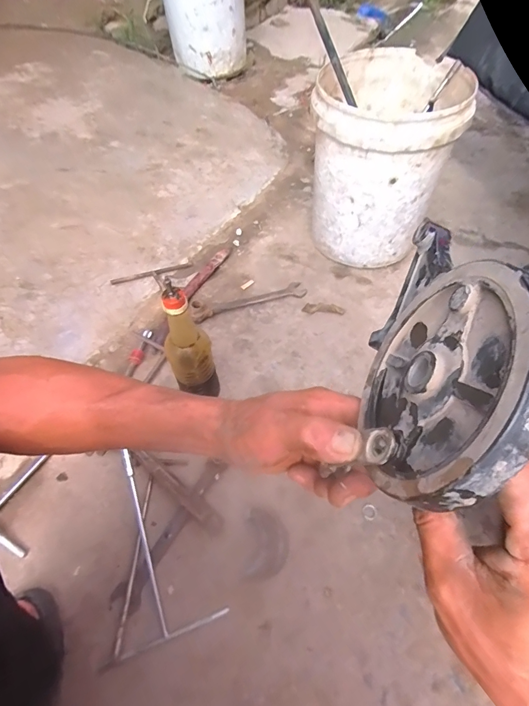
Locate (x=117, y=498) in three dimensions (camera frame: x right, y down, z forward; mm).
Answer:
(-253, 251, 662)

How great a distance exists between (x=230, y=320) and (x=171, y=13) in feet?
3.842

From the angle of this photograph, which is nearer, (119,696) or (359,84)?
(119,696)

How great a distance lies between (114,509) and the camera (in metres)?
0.652

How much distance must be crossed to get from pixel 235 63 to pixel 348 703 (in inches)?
72.47

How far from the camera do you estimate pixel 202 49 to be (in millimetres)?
1400

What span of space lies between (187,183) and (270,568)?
0.942m

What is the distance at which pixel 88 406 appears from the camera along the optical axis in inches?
12.05

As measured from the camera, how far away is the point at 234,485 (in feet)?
2.134

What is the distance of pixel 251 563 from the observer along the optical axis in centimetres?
60.2

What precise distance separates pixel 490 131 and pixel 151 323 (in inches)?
53.37

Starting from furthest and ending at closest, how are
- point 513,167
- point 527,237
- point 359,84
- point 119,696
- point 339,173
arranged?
point 513,167 > point 527,237 > point 359,84 > point 339,173 > point 119,696

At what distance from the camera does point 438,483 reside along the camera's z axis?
16.1 cm

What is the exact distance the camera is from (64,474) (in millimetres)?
687

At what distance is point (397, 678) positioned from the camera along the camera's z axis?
532mm

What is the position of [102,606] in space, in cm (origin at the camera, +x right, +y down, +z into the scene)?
(-24.5, 38.2, 58.0)

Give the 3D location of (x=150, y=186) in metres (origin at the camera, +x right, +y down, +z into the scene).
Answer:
(-0.303, -0.443, 1.020)

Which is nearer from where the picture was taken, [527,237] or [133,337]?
[133,337]

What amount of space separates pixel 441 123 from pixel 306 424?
27.00 inches

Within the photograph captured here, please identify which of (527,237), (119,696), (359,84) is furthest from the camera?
(527,237)

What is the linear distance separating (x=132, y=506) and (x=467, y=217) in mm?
1111

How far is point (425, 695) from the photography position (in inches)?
20.56

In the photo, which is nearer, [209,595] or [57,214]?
[209,595]
